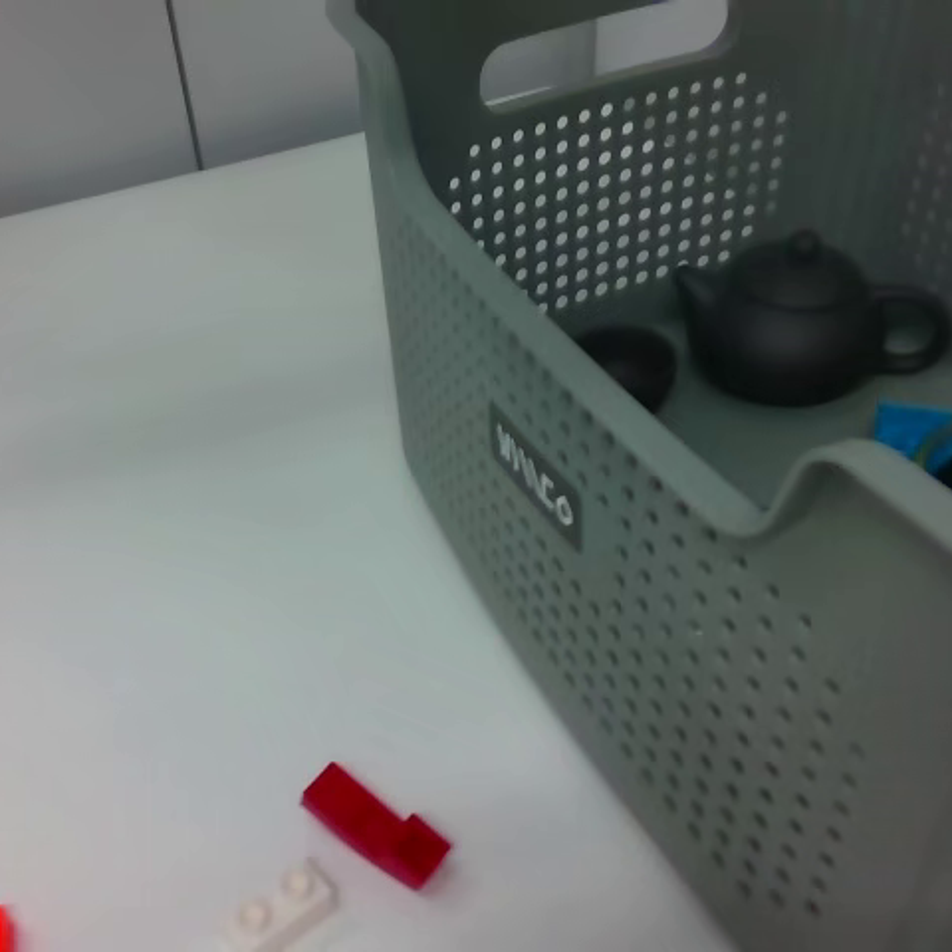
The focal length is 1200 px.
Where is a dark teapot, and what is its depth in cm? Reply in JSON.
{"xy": [792, 328], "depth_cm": 49.9}
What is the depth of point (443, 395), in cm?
41.4
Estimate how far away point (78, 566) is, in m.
0.491
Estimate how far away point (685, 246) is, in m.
0.546
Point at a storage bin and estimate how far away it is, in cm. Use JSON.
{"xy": [752, 605], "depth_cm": 26.5}
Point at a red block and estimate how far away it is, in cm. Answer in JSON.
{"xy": [403, 847], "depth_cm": 37.2}
